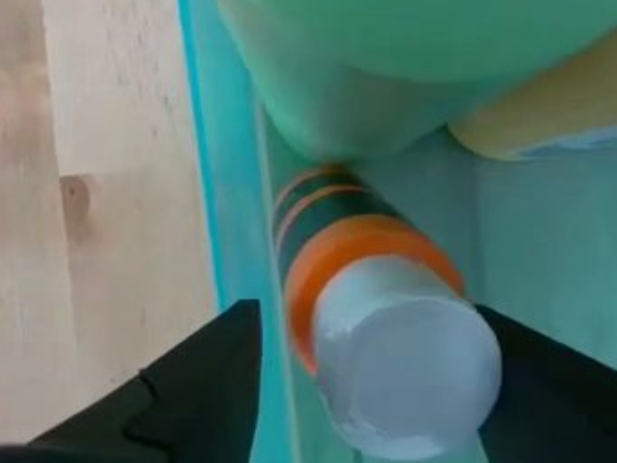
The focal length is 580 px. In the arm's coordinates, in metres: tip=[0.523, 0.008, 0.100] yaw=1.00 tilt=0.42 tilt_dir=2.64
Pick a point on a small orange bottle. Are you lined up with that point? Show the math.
Small orange bottle: pixel (385, 328)
Going straight down, the gripper lands at: (363, 327)
Error right in the image ≈ 0.001 m
Error up in the image ≈ 0.003 m
Image right, in the arm's axes = (cos(yaw), sin(yaw)) = (cos(1.00), sin(1.00)) = (0.540, 0.841)
Image up, in the arm's axes = (-sin(yaw), cos(yaw)) = (-0.841, 0.540)
Move = error right × image right + error up × image up = 0.001 × (0.540, 0.841) + 0.003 × (-0.841, 0.540) = (-0.002, 0.002) m
Target = tip + move = (0.523, 0.008) + (-0.002, 0.002) = (0.521, 0.010) m
Distance to move = √((-0.002)² + 0.002²) = 0.003 m
Lined up (within 0.02 m)? 0.003 < 0.02, so yes
